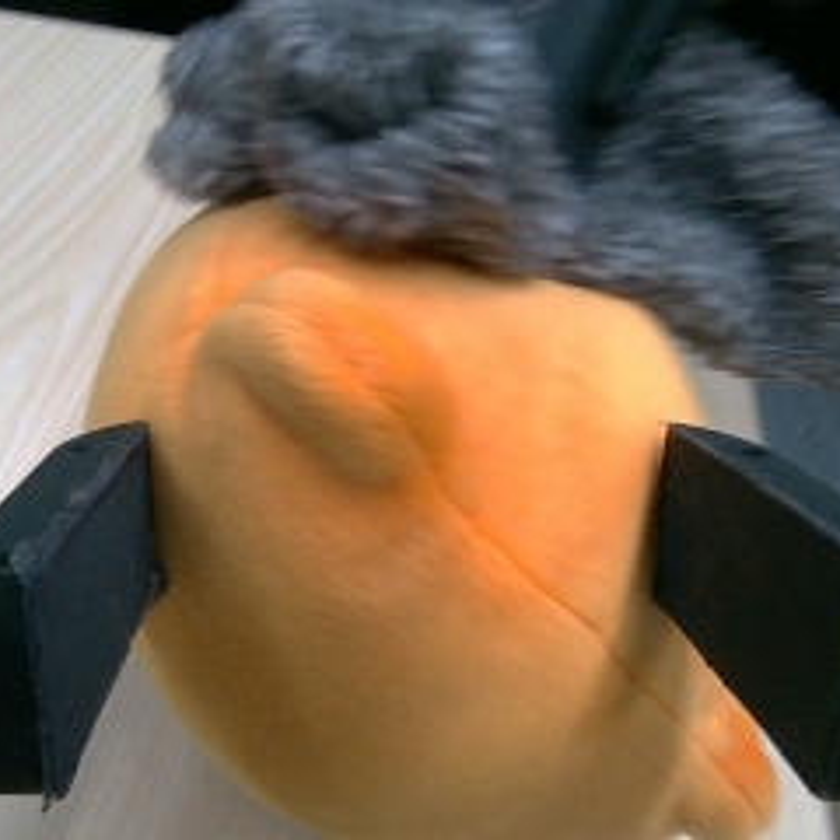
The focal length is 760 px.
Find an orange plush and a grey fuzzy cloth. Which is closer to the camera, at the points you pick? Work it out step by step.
Orange plush: pixel (425, 666), depth ≈ 8.7 cm
Grey fuzzy cloth: pixel (838, 271), depth ≈ 12.4 cm
Depths: 8.7 < 12.4
Closer: orange plush
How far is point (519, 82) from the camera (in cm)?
10.1
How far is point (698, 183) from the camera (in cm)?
12.5
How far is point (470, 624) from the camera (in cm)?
8.6
